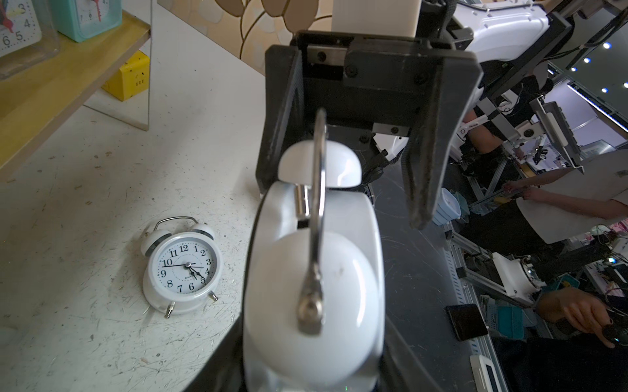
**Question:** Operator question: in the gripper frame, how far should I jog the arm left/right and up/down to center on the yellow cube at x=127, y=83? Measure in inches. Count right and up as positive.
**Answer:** (-11.7, 3.2)

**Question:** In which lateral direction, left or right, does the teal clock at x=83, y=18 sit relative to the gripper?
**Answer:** left

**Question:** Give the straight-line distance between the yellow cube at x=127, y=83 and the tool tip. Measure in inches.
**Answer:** 17.6

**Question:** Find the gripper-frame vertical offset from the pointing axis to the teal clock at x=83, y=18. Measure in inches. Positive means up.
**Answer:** 5.2

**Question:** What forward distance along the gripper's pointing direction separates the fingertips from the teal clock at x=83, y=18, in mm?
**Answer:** 174

